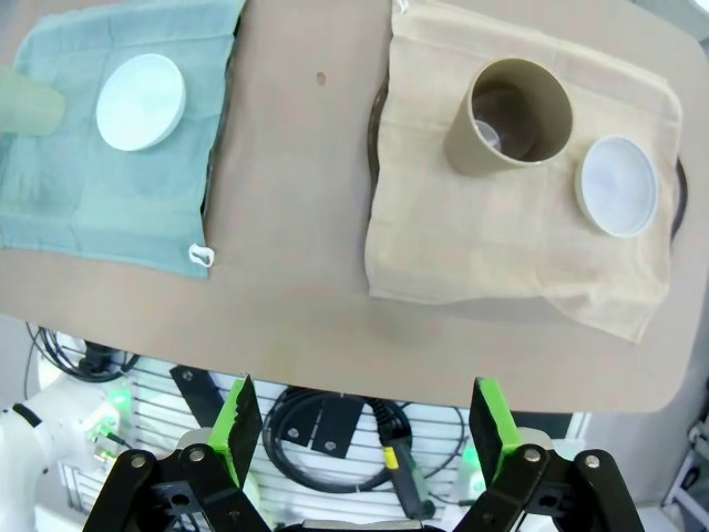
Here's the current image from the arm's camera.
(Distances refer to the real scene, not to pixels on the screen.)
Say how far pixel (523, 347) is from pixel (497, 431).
roughly 38.4 cm
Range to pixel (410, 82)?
About 39.8 cm from the camera.
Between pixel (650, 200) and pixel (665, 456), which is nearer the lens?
That would be pixel (650, 200).
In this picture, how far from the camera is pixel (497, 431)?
The depth is 10.6 cm.
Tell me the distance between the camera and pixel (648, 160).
Roughly 36.4 cm from the viewpoint.
